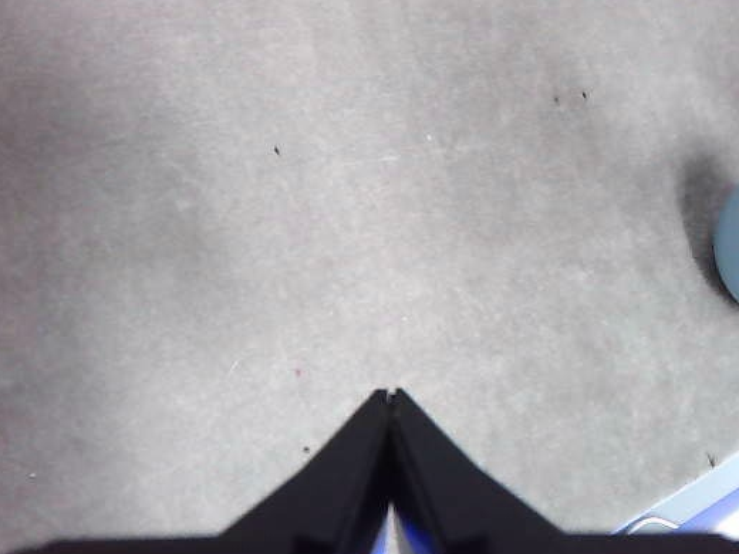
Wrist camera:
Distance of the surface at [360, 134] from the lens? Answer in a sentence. It's roughly 34.7 cm from the lens.
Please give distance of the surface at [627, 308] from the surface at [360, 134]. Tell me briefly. Around 20.1 cm, point to point.
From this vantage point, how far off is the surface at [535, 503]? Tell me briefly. 35.0 cm.
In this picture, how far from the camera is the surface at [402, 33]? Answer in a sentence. The surface at [402, 33] sits about 37.0 cm away.
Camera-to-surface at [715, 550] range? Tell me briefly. Around 5.4 cm.
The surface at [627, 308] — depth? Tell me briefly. Around 40.3 cm.
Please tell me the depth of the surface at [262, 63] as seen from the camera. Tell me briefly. 33.2 cm, roughly.
